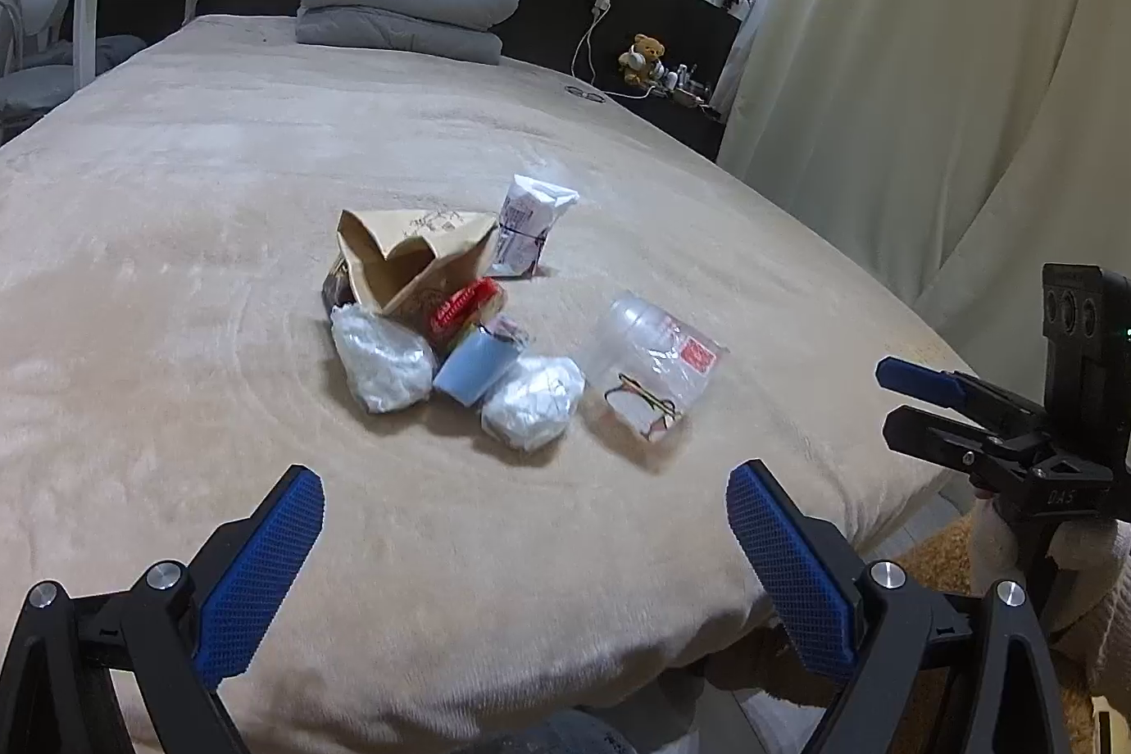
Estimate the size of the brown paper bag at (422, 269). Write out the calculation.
Real span ≈ 7.2 cm
Endpoints: (346, 269), (483, 269)
Apparent span = 483 - 346 = 137 px
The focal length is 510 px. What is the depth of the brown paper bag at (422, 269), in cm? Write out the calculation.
Distance from the camera = focal length × real span / apparent span = 510 × 7.2 / 137 = 26.8 cm
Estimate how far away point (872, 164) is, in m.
1.339
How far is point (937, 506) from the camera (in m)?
1.100
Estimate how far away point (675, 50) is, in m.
2.085
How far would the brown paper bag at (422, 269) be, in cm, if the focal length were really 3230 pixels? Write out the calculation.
Distance from the camera = focal length × real span / apparent span = 3230 × 7.2 / 137 = 169.8 cm
